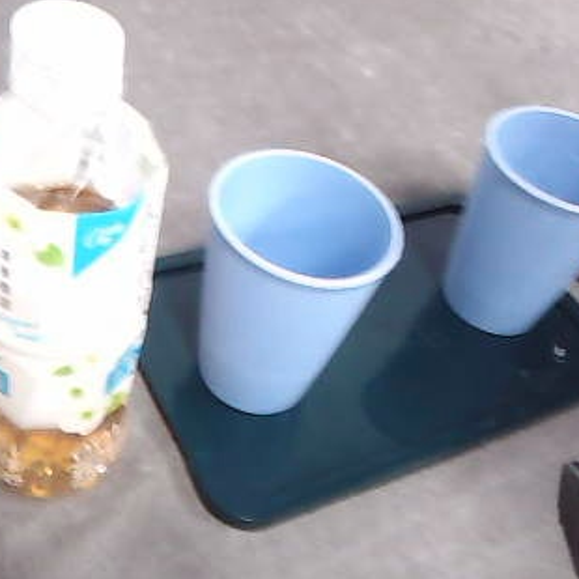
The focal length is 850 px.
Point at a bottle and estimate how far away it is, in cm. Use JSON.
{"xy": [64, 165], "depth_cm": 25.8}
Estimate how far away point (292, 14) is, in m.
0.687
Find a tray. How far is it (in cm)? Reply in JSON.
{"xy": [417, 389], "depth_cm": 44.3}
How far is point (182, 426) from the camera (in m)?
0.396
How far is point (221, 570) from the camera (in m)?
0.359
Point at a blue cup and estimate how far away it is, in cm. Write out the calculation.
Pixel: (305, 241)
Edge pixels: (292, 405), (311, 154)
Size in pixels = √((311 − 292)² + (405 − 154)²) = 252 px
Physical size ≈ 11.9 cm
Distance = focal length × physical size ÷ size in pixels = 850 × 11.9 ÷ 252 = 40.1 cm
